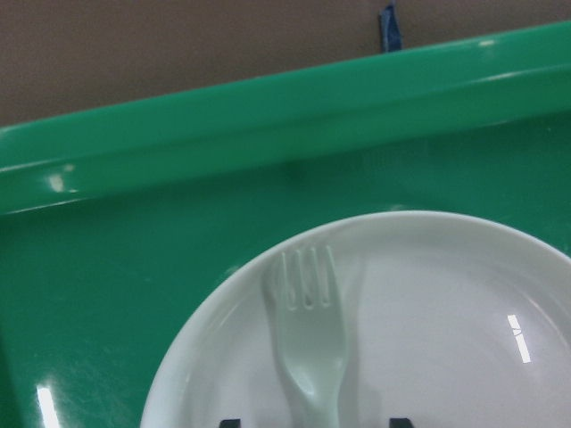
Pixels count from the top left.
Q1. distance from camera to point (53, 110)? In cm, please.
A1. Approx. 15.7 centimeters

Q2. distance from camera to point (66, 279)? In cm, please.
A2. Approx. 16.2 centimeters

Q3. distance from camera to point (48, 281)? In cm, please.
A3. Approx. 16.2 centimeters

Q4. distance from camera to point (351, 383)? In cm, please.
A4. Approx. 15.7 centimeters

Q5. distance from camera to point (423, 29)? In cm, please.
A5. Approx. 15.3 centimeters

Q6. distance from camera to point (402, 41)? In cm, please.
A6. Approx. 15.4 centimeters

